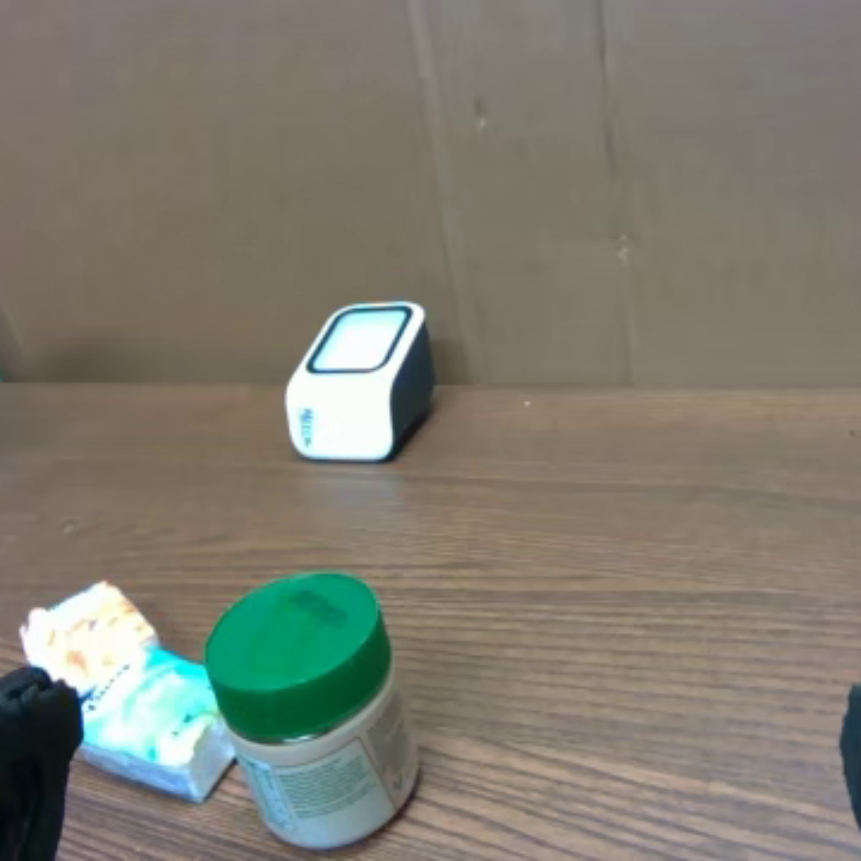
With respect to the fingers, the bottle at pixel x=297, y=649 is located on the left.
The along-axis distance from the fingertips to the bottle works out to 6 in.
